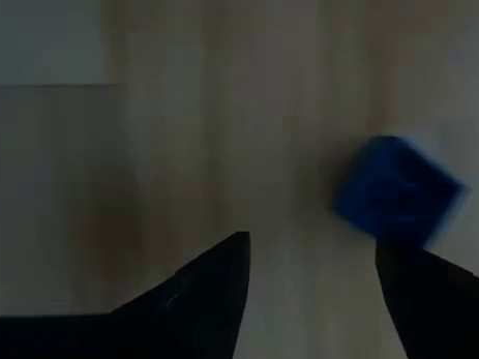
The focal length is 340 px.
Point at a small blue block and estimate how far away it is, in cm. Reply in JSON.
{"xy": [398, 193], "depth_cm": 11.0}
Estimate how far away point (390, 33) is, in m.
0.125
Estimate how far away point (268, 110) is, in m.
0.121
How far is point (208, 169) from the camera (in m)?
0.120
